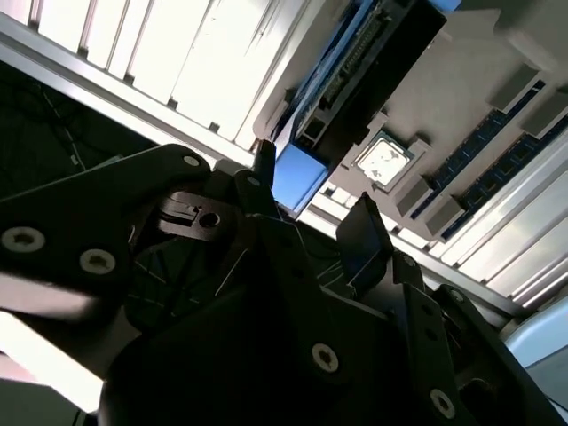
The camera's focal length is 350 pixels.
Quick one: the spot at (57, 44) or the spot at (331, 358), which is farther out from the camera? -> The spot at (57, 44) is the more distant one.
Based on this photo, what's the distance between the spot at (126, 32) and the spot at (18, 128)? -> I get 47.7 in.
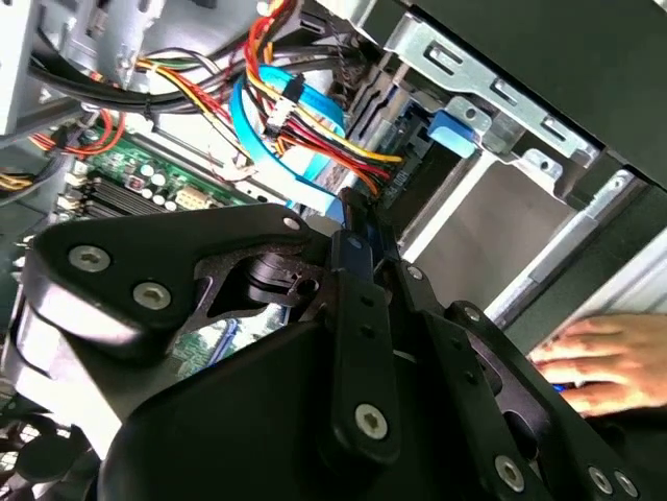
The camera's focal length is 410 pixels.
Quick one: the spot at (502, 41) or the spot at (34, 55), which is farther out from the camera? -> The spot at (34, 55) is the more distant one.
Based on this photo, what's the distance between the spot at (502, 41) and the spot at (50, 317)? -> I get 5.2 in.
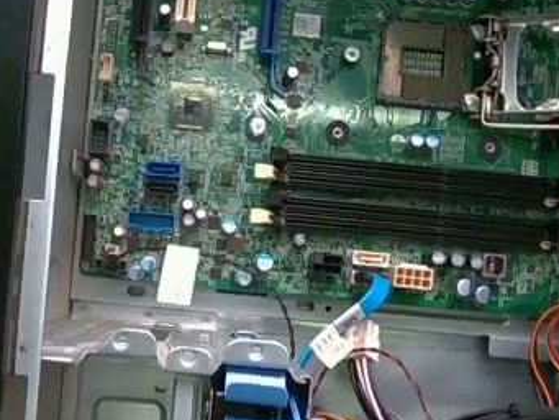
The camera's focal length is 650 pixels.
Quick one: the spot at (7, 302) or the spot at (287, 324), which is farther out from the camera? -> The spot at (287, 324) is the more distant one.
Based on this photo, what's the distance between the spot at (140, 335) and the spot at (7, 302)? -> I get 1.4 in.
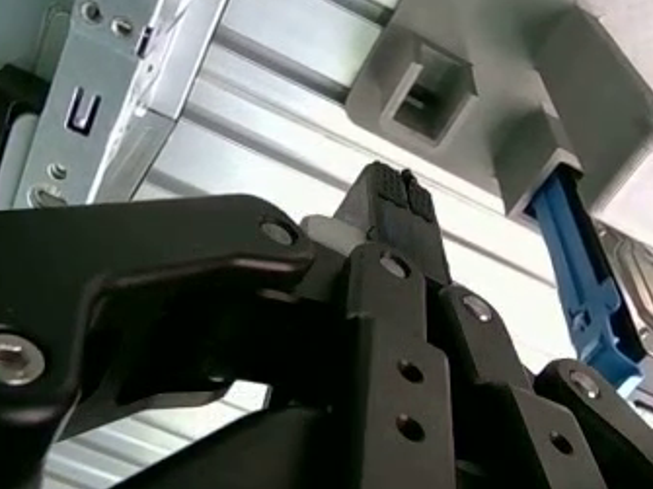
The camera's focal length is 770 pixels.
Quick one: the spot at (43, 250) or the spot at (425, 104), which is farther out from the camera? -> The spot at (425, 104) is the more distant one.
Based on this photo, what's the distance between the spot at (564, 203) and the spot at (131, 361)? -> I get 9.4 in.
